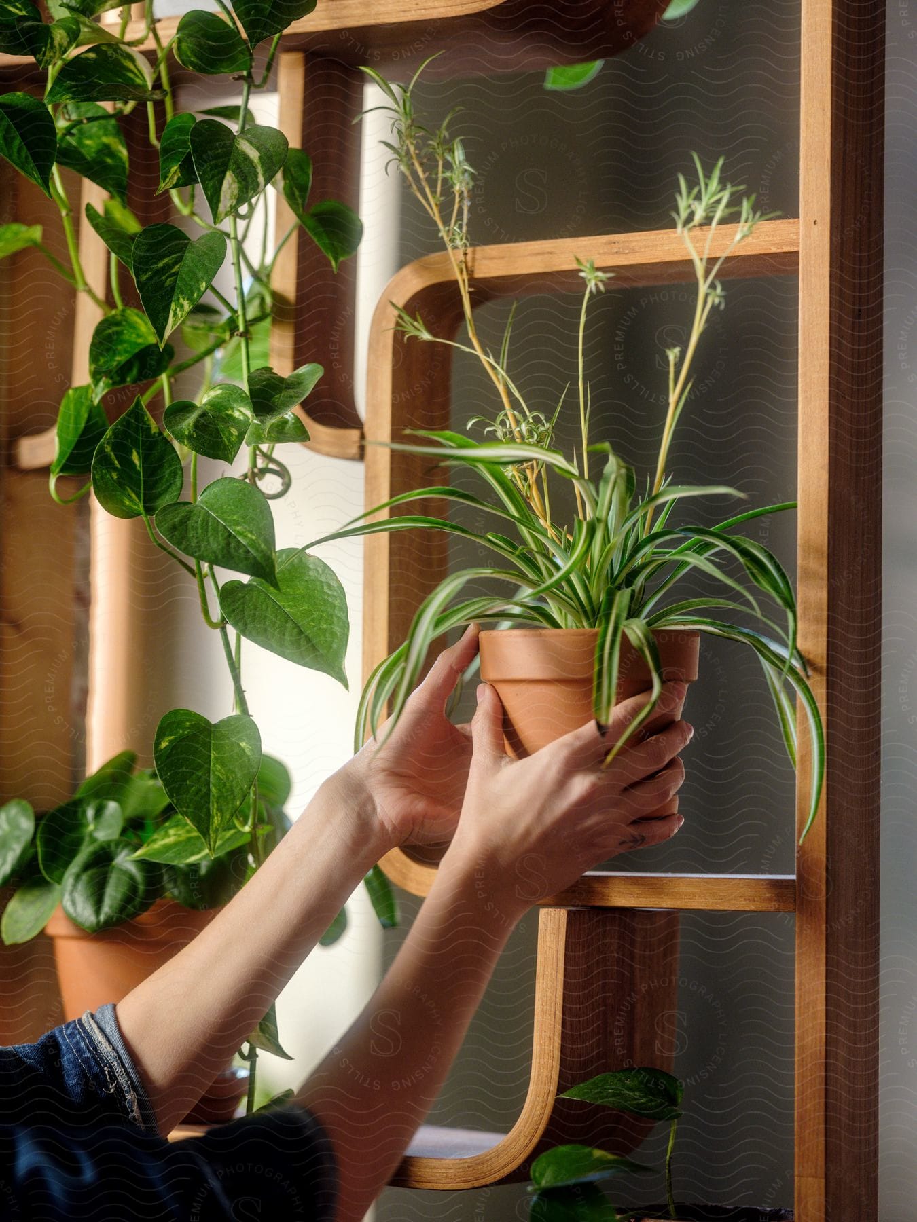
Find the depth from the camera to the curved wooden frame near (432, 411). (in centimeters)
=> 107.6 centimeters
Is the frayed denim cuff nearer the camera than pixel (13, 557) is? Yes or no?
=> yes
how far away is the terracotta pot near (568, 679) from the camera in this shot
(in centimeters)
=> 89.6 centimeters
